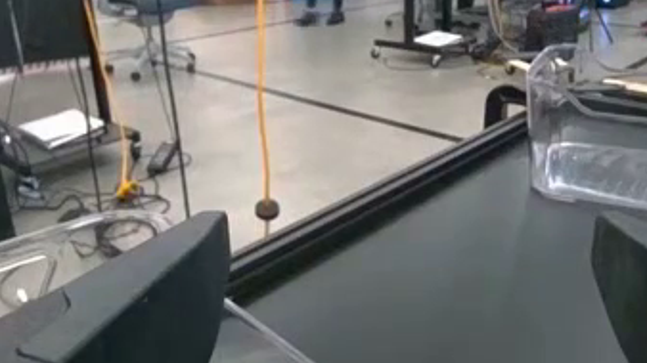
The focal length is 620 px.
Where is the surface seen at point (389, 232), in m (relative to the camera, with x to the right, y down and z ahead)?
(0.052, 0.039, 0.484)

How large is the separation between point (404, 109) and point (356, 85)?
46.3cm

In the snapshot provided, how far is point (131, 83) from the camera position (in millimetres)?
3406

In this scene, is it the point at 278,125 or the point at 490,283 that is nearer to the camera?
the point at 490,283

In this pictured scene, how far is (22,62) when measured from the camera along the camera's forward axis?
2132 mm

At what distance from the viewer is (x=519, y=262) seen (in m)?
0.43

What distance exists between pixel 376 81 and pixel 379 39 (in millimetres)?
794

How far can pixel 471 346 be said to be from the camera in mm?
355

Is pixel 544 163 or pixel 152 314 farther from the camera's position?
pixel 544 163

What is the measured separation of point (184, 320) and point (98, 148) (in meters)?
2.57

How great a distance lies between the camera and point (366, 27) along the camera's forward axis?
14.325ft

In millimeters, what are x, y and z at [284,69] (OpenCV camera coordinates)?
(-219, -642, 3529)

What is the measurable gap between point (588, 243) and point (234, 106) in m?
2.69

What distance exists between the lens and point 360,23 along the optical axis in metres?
4.44

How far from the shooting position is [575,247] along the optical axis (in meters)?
0.44

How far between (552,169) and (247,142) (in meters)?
2.11

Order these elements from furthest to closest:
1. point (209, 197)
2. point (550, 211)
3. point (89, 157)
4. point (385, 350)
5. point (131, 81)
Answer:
point (131, 81)
point (89, 157)
point (209, 197)
point (550, 211)
point (385, 350)

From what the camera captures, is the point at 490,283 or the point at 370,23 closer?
the point at 490,283

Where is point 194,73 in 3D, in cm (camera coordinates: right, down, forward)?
(-73.8, -62.7, 359.3)

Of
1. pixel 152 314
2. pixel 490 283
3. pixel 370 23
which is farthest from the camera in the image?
pixel 370 23

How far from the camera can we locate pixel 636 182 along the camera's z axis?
485 millimetres

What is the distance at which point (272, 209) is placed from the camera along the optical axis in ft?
6.51

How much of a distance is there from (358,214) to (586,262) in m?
0.17
